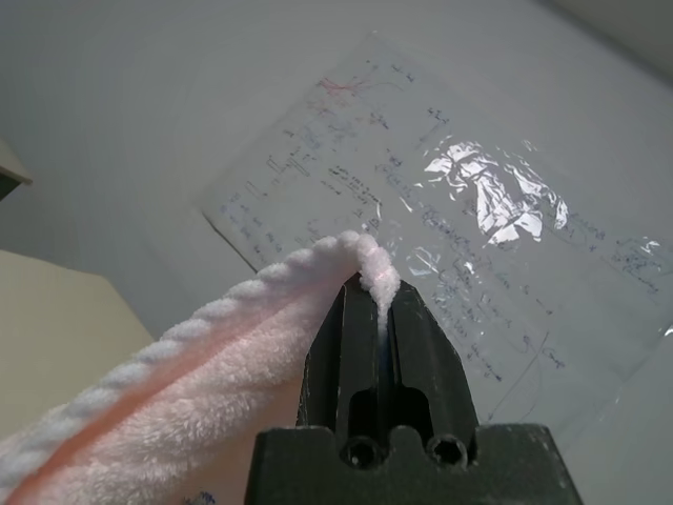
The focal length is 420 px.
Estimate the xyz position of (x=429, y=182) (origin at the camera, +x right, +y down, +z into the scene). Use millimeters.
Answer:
(322, -231, 1365)

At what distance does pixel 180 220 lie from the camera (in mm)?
1432

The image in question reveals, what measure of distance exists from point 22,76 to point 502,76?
1831mm

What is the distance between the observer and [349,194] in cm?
138.2

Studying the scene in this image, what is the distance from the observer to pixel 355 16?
1536mm

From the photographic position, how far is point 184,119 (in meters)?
1.512

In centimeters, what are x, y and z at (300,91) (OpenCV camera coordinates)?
(-11.5, -58.4, 148.9)

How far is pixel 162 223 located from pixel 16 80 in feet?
2.952

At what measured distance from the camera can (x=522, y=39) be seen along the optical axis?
1.448 metres

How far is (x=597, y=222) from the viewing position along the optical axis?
4.227 ft

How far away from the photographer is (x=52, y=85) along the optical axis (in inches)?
62.87

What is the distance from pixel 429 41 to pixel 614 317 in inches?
43.54

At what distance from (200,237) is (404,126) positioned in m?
0.794

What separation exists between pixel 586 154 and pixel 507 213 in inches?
12.98

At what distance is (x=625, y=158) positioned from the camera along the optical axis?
4.330 ft

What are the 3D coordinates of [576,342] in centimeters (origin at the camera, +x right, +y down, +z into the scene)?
(73.3, 26.9, 122.9)

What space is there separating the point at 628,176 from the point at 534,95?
1.307 ft

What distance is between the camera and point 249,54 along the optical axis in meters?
1.543
